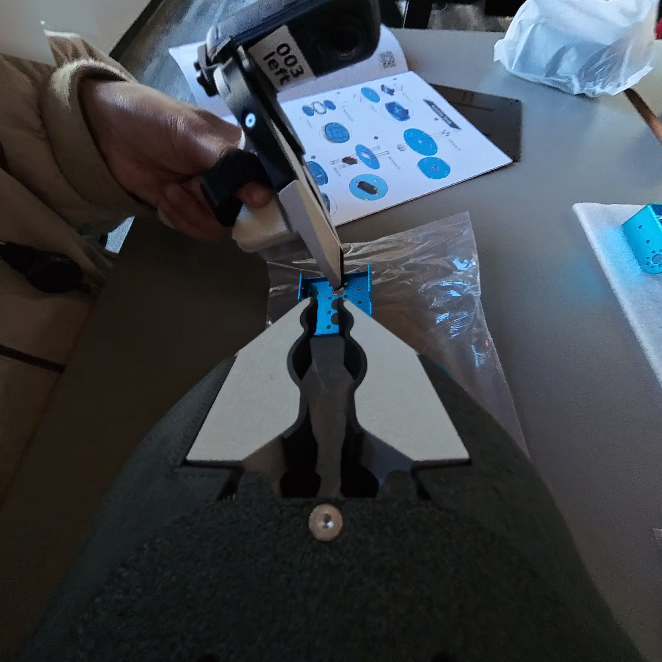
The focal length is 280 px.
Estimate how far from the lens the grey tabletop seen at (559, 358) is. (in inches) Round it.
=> 8
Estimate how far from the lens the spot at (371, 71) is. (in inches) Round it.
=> 15
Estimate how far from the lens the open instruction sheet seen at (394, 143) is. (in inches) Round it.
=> 13
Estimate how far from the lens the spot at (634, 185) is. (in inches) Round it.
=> 12
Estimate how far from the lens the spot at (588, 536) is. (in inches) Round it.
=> 7
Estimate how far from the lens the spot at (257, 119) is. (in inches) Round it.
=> 6
